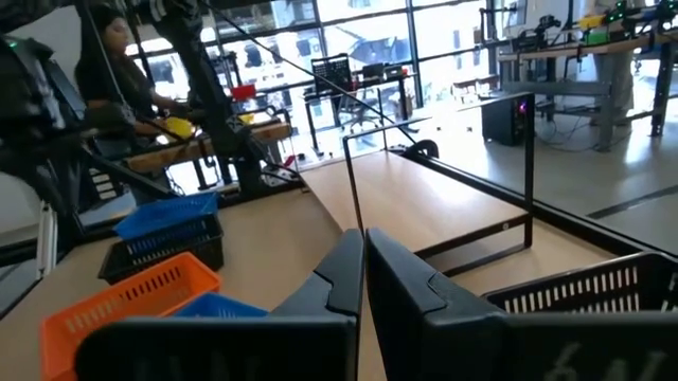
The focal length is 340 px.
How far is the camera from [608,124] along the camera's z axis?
251.5cm

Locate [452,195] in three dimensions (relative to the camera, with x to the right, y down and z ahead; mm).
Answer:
(148, 4, 450)

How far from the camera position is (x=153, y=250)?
1.735ft

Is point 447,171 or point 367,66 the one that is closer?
point 447,171

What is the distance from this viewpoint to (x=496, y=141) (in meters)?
3.06

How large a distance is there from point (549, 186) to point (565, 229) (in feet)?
7.03

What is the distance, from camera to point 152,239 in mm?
526

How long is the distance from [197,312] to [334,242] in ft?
0.73

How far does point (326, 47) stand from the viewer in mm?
3329

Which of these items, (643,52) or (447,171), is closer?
(447,171)

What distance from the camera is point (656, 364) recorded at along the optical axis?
0.122ft

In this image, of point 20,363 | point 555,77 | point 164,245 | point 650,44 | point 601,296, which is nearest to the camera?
point 601,296

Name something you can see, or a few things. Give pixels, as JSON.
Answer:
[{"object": "person", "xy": [106, 64]}]

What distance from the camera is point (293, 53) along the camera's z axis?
330.8cm

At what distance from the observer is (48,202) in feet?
1.21

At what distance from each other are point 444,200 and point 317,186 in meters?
0.23

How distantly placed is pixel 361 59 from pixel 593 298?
340.5cm

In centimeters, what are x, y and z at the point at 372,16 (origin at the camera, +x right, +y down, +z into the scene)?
(31.4, -168.3, 329.4)
